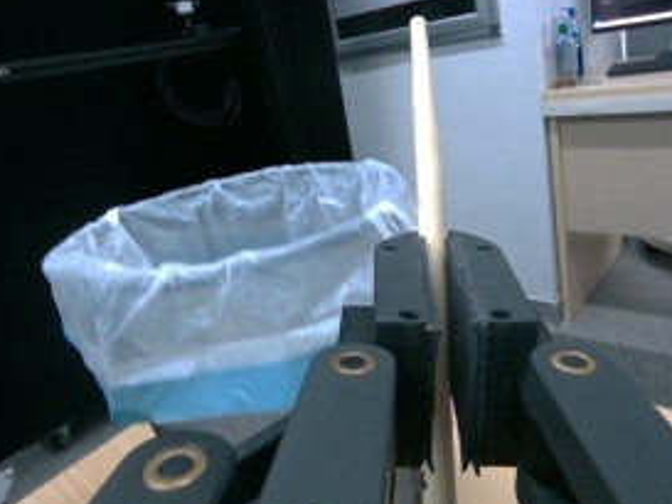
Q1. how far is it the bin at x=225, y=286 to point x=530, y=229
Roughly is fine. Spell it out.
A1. one hundred fifty-one centimetres

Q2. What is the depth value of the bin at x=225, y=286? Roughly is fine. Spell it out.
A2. twenty-seven centimetres

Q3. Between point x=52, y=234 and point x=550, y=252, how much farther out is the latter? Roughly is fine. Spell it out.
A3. twenty-three centimetres

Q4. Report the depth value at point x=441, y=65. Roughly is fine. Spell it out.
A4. one hundred fifty-eight centimetres

